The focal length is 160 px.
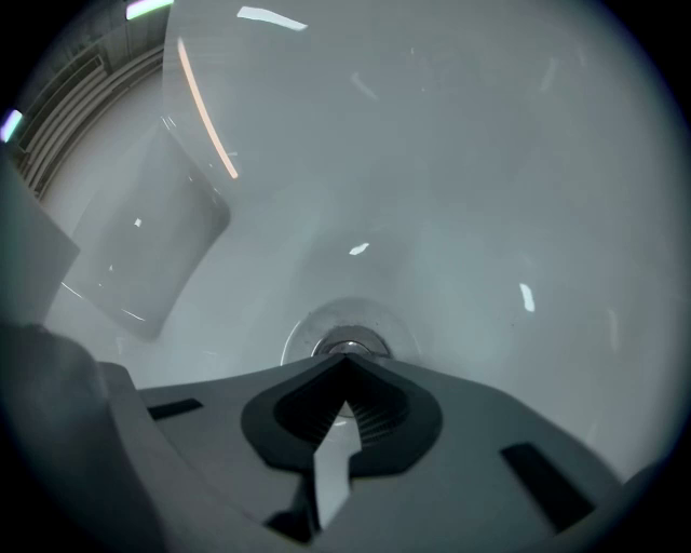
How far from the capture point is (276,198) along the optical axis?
15.03 inches

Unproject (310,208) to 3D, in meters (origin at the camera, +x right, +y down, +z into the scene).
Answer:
(-0.085, -0.143, 0.364)

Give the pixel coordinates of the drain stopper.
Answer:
[343,347]

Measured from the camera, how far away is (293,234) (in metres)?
0.36

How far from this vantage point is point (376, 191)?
0.35 m

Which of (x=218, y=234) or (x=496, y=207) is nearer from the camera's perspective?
(x=496, y=207)

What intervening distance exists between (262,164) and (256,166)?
0.02m

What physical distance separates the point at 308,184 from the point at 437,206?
307 millimetres

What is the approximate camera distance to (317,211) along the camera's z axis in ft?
1.18

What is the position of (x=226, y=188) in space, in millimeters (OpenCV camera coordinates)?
(-366, -250, 403)

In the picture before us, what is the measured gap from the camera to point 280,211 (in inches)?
14.81

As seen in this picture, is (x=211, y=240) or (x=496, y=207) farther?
(x=211, y=240)

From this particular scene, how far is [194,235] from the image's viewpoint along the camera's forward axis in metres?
0.37

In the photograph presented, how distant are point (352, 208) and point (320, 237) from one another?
94 millimetres

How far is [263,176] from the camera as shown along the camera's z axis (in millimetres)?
393

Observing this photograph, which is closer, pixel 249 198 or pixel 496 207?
pixel 496 207

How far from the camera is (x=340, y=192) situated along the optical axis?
14.05 inches

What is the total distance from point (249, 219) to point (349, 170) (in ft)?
0.93
